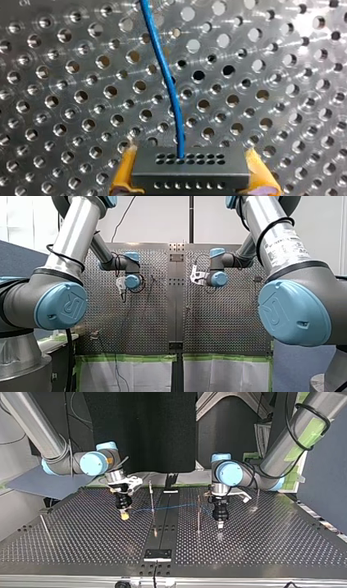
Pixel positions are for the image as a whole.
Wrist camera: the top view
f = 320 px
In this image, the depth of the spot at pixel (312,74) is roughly 21.1 cm.
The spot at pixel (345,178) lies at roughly 22.6 cm from the camera.
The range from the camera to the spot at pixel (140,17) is 20.8 cm.
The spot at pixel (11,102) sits 22.2 cm from the camera.
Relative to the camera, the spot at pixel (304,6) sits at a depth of 20.3 cm.
